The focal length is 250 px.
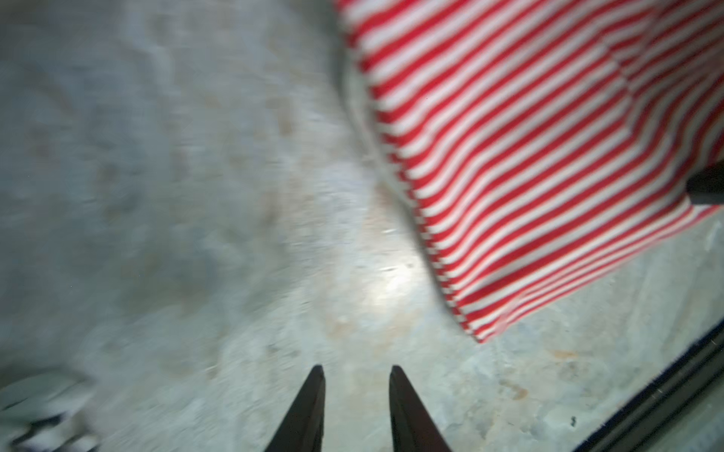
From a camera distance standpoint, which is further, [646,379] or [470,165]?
[646,379]

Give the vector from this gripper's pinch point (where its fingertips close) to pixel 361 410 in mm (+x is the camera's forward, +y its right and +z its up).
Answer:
(76, 2, -64)

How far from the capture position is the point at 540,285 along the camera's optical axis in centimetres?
14.8

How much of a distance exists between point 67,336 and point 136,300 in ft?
0.114

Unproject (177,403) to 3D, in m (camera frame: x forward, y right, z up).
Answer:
(0.143, -0.102, -0.092)

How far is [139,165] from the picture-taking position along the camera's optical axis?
109mm

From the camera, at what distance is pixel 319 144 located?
120mm

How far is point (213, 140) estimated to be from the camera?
0.112 m

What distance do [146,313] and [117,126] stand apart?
82mm

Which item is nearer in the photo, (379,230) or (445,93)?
(445,93)

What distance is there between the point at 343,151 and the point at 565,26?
10.9 centimetres

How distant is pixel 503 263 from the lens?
146 mm

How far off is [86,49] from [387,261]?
15.3 cm

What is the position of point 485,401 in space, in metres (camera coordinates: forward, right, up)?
(0.189, 0.095, -0.120)

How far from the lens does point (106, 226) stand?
0.112m

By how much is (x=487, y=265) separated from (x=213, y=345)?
15.9 cm

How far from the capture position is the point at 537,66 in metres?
0.114

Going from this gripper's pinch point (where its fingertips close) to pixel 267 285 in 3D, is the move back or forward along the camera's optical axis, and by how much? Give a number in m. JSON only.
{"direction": "forward", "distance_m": 0.040}

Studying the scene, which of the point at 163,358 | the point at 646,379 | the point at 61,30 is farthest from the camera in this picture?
the point at 646,379

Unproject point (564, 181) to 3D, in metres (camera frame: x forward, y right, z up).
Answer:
(0.132, 0.108, 0.023)

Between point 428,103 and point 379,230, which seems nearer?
point 428,103

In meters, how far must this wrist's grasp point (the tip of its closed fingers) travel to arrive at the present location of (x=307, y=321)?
0.058

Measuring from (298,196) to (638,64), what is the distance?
0.173 m

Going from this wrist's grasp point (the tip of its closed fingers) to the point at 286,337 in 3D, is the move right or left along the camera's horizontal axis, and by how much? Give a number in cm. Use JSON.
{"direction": "left", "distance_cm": 4.1}

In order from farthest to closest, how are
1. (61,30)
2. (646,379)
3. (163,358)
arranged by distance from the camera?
(646,379), (163,358), (61,30)

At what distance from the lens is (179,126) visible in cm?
10.8

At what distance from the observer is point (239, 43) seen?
10.5cm
